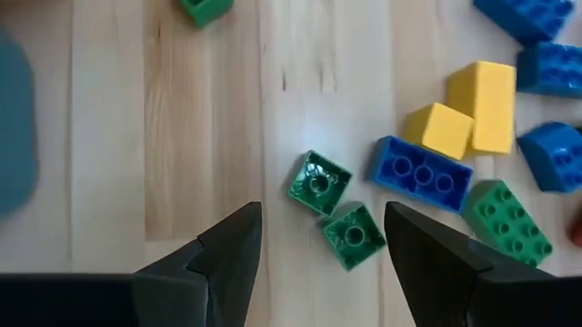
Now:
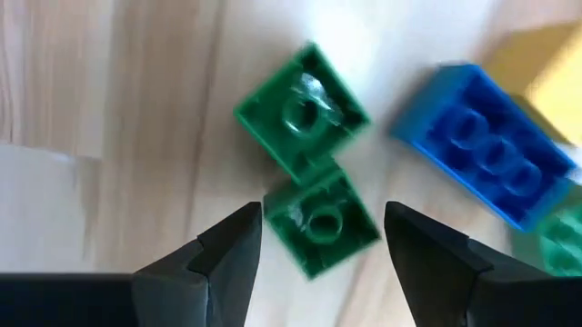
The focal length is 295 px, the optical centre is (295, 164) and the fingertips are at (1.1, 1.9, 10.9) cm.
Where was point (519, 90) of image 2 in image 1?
[419, 141]
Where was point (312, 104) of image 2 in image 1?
[321, 177]
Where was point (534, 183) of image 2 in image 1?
[451, 183]
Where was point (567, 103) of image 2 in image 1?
[444, 141]
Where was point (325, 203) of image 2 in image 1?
[351, 225]
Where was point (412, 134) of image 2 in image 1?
[375, 177]
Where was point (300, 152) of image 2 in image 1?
[325, 203]
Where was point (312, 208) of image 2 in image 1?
[345, 228]
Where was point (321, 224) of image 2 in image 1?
[352, 237]
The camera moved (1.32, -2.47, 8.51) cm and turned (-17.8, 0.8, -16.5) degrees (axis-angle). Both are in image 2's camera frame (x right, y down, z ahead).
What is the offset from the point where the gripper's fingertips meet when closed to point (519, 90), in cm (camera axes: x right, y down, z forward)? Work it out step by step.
Match in image 1: (419, 141)
Lens distortion: small
With the camera's turn undone = (419, 141) rotated by (17.8, -0.8, 16.5) degrees = (436, 84)
Shift in x = 436 − 519 = -83 px
Pixels from centre = 436 − 295 = 141 px
Depth = (focal length × move right − pixels from centre × move ahead) ÷ shift = (295 × 1.32 − 141 × 8.51) ÷ (-83) = (389.4 − 1199.91) ÷ (-83) = -810.51 ÷ (-83) = 9.8 cm
Right of the camera = (x − centre x) × depth ÷ focal length = (519 − 295) × 9.8 ÷ 295 = 7.4 cm
Down from the camera = (y − centre y) × depth ÷ focal length = (90 − 164) × 9.8 ÷ 295 = -2.5 cm
From the fingertips = (right, down, depth) − fingertips = (7.4, -2.5, 9.8) − (1.1, 1.9, 10.9) = (6.3, -4.4, -1.1) cm
Is that point where the fingertips would close? no
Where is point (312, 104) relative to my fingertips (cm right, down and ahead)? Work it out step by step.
Match in image 1: (321, 177)
Lens distortion: small
With the camera's turn undone = (321, 177) rotated by (17.8, -0.8, 16.5) degrees = (326, 91)
Shift in x = 326 − 312 = 14 px
Pixels from centre = 326 − 295 = 31 px
Depth = (focal length × move right − pixels from centre × move ahead) ÷ shift = (295 × 1.32 − 31 × 8.51) ÷ 14 = (389.4 − 263.81) ÷ 14 = 125.59 ÷ 14 = 9.0 cm
Right of the camera = (x − centre x) × depth ÷ focal length = (312 − 295) × 9.0 ÷ 295 = 0.5 cm
Down from the camera = (y − centre y) × depth ÷ focal length = (104 − 164) × 9.0 ÷ 295 = -1.8 cm
From the fingertips = (right, down, depth) − fingertips = (0.5, -1.8, 9.0) − (1.1, 1.9, 10.9) = (-0.6, -3.7, -1.9) cm
Is that point where the fingertips would close? no
